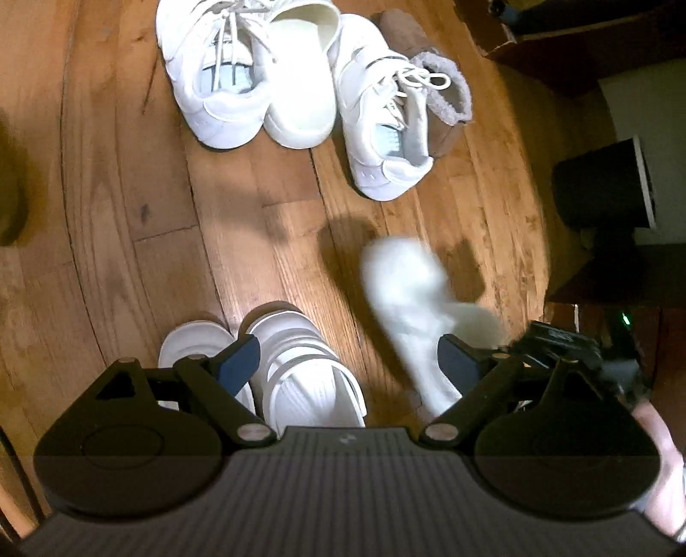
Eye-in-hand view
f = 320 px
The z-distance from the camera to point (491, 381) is 8.2 cm.
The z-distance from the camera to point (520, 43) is 45.5 cm.
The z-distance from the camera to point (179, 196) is 26.9 cm.
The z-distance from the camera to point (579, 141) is 75.3 cm.
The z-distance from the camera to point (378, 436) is 6.2 cm.
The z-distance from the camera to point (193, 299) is 27.6 cm.
